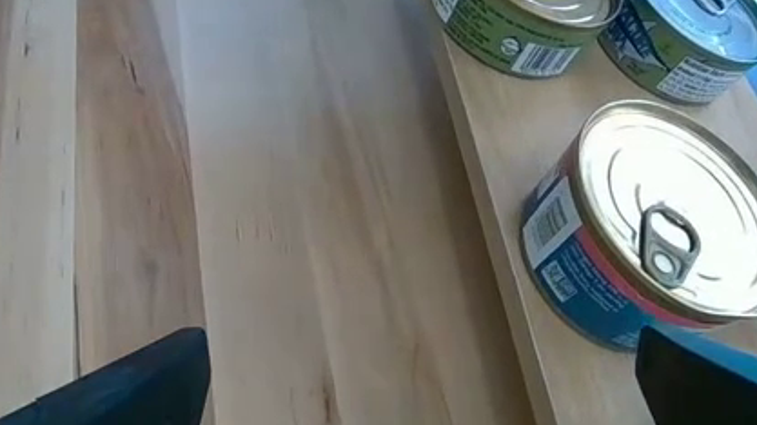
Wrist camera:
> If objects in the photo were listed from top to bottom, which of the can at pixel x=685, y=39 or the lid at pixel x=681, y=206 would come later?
The lid
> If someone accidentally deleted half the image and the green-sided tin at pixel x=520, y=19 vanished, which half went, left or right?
Right
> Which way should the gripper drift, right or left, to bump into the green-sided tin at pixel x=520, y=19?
Right
